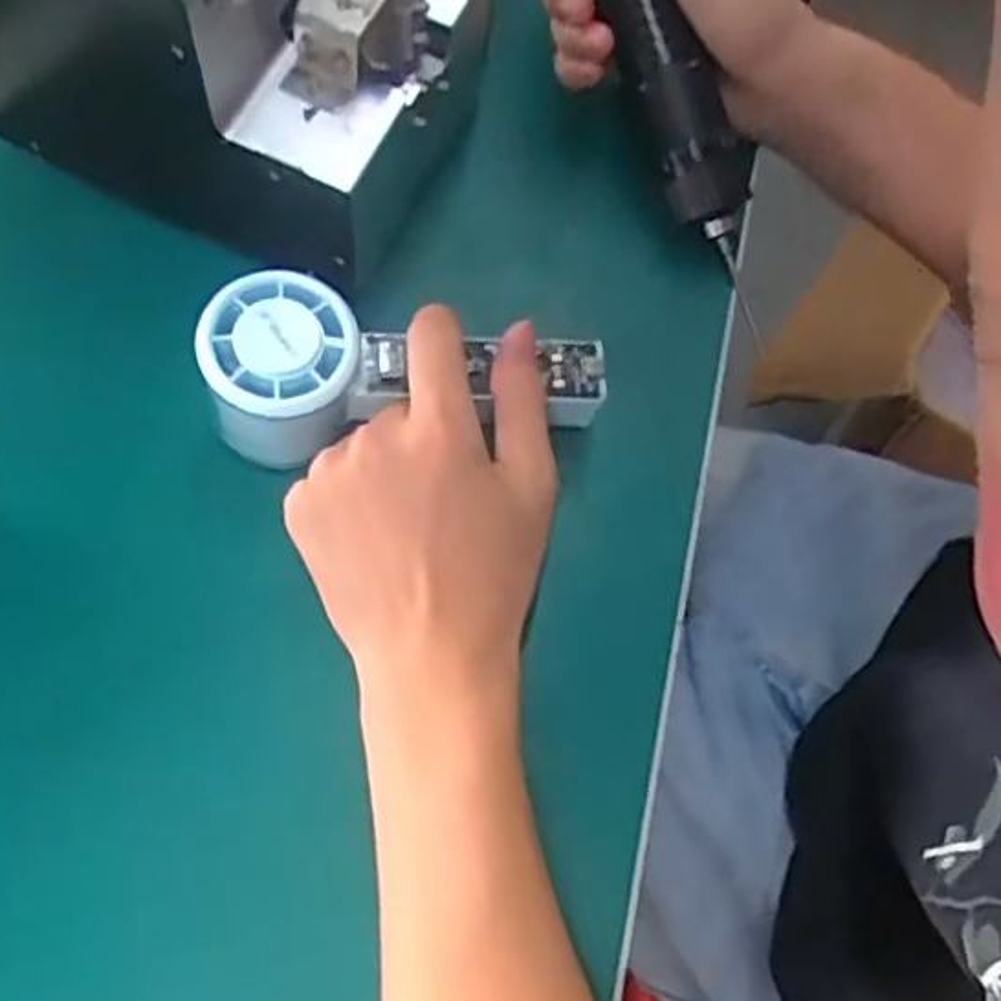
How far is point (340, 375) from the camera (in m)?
0.373
